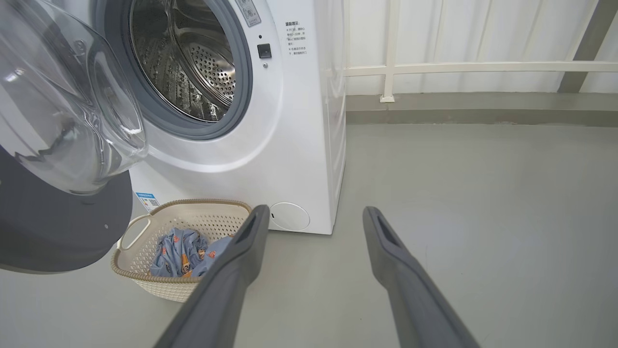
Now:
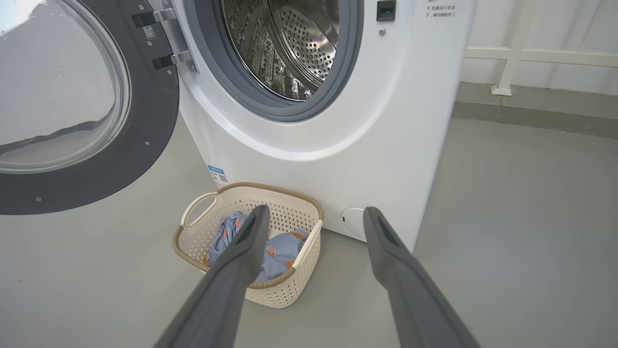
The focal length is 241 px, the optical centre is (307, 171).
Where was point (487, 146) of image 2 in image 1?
[381, 142]
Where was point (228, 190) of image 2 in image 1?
[161, 210]
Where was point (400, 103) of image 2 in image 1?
[288, 114]
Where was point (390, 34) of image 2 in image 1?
[271, 67]
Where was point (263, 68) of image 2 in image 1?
[180, 97]
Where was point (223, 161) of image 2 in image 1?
[151, 187]
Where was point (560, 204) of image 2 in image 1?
[433, 176]
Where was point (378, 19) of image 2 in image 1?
[261, 57]
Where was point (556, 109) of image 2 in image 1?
[427, 108]
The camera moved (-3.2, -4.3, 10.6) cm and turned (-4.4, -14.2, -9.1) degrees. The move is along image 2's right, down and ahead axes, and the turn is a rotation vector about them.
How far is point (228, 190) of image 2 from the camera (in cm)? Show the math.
Same point in image 1: (161, 210)
Lens distortion: small
Corrected for the turn = (161, 210) rotated by (4.4, 14.2, 9.1) degrees = (231, 172)
Shift in y = 172 - 190 = -18 px
Pixels from centre = 172 - 171 = 1 px
Depth = (focal length * move down - pixels from centre * move ahead) / shift = (241 * (-4.3) - 1 * 10.6) / (-18) = (-1036.3 - 10.6) / (-18) = -1046.9 / (-18) = 58.2 cm
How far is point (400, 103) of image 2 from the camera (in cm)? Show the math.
Same point in image 1: (288, 114)
Lens distortion: small
Corrected for the turn = (288, 114) rotated by (4.4, 14.2, 9.1) degrees = (359, 95)
Shift in x = 359 - 400 = -41 px
Pixels from centre = 359 - 307 = 52 px
Depth = (focal length * move right - pixels from centre * move ahead) / shift = (241 * (-3.2) - 52 * 10.6) / (-41) = (-771.2 - 551.2) / (-41) = -1322.4 / (-41) = 32.3 cm
